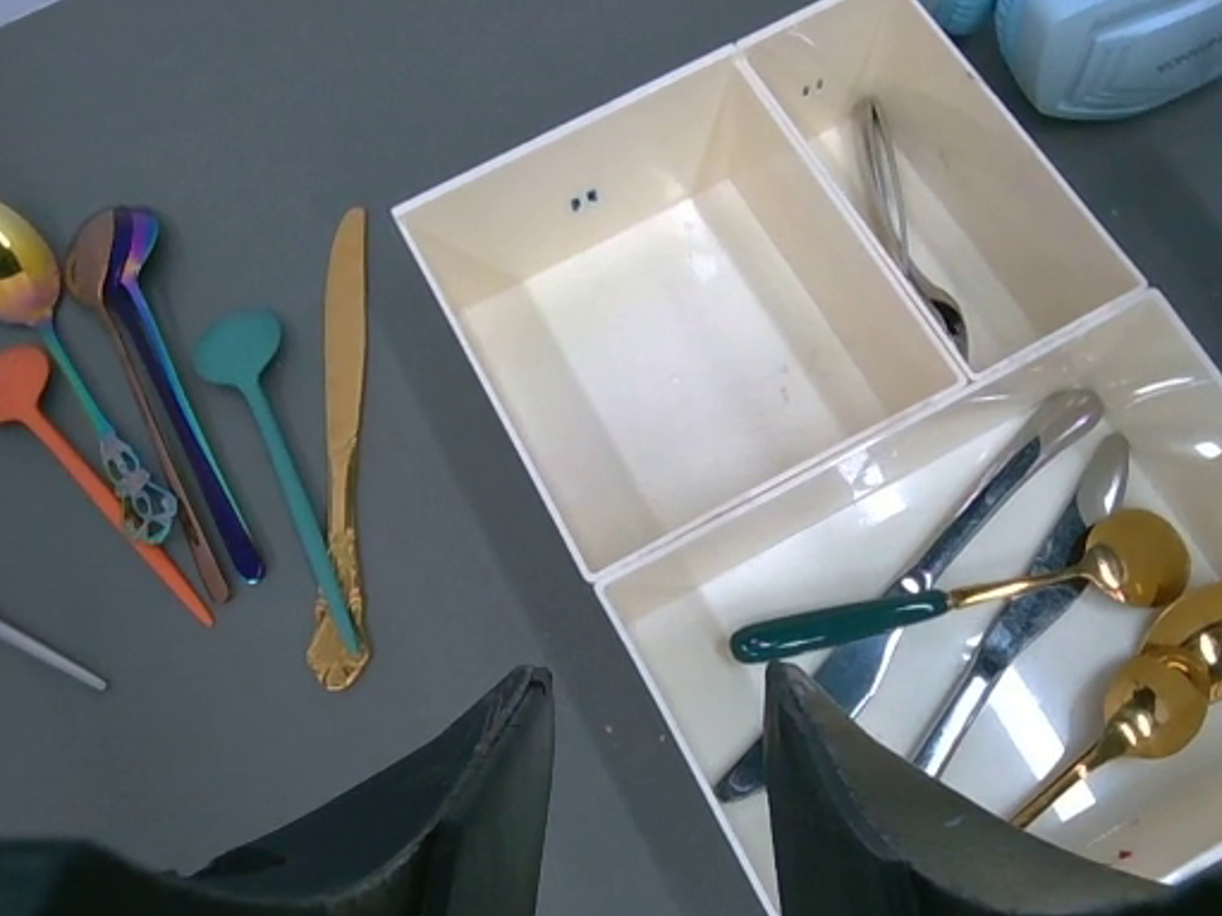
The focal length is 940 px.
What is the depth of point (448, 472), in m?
0.404
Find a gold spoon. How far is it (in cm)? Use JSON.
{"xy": [1, 264], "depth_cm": 42.2}
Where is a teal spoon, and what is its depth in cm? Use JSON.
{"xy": [240, 347], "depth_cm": 41.4}
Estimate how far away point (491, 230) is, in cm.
38.4
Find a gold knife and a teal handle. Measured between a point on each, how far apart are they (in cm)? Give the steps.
Gold knife: pixel (335, 666), depth ≈ 38.2 cm
Teal handle: pixel (835, 625), depth ≈ 35.7 cm
Offset in the image plane ≈ 20.0 cm
Depth offset = 38.2 − 35.7 = 2.5 cm
Straight-line distance = √(offset in the image plane² + depth offset²) = √(20.0² + 2.5²) = 20.2 cm
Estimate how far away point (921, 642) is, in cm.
36.7
